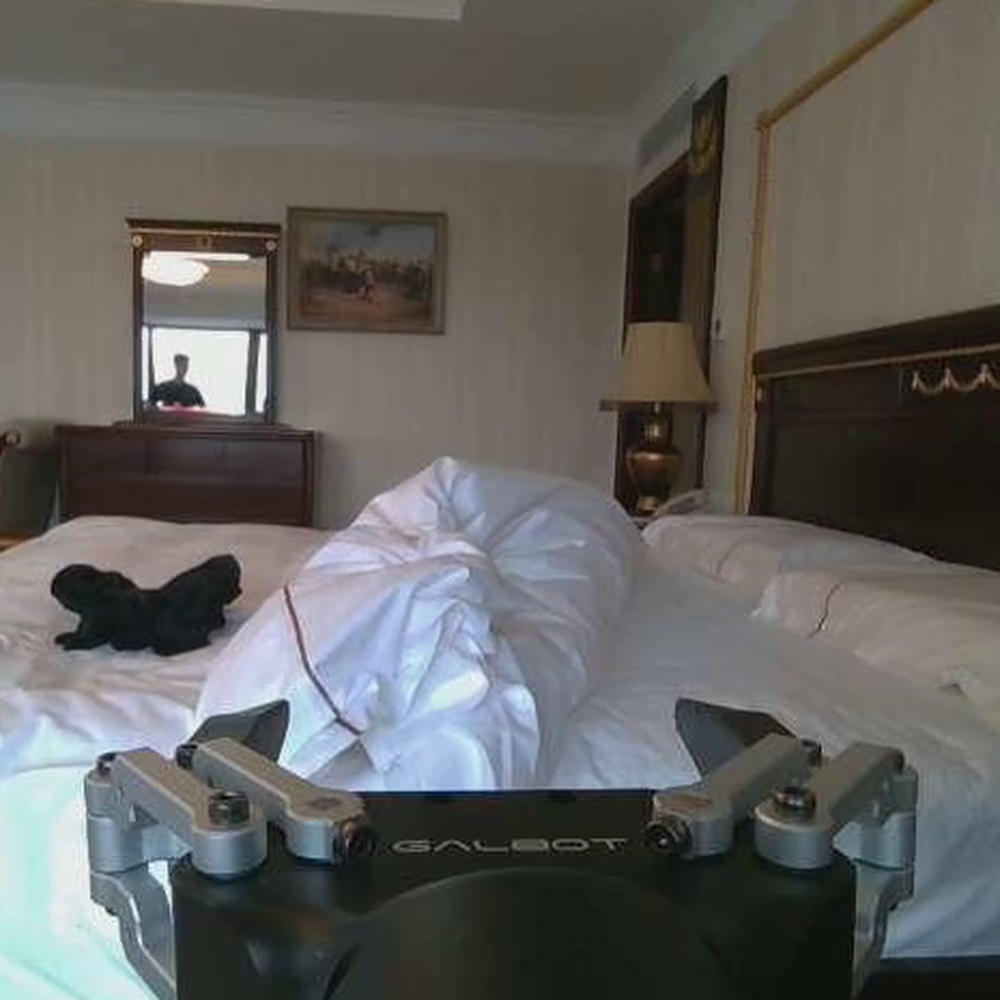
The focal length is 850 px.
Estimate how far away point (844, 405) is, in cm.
225.1
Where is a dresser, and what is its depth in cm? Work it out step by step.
Pixel: (183, 474)
Edges: (62, 467), (313, 476)
Apparent size = √((313 − 62)² + (476 − 467)²) = 251 px
True size ≈ 113.4 cm
Depth = focal length × true size / apparent size = 850 × 113.4 / 251 = 384.0 cm
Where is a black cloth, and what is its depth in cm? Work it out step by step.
Pixel: (130, 618)
Edges: (73, 612), (229, 603)
Apparent size = √((229 − 73)² + (612 − 603)²) = 156 px
True size ≈ 21.7 cm
Depth = focal length × true size / apparent size = 850 × 21.7 / 156 = 118.2 cm
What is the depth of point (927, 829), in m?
0.87
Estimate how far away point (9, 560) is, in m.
1.76
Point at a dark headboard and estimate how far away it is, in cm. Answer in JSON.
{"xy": [958, 437], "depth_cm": 180.7}
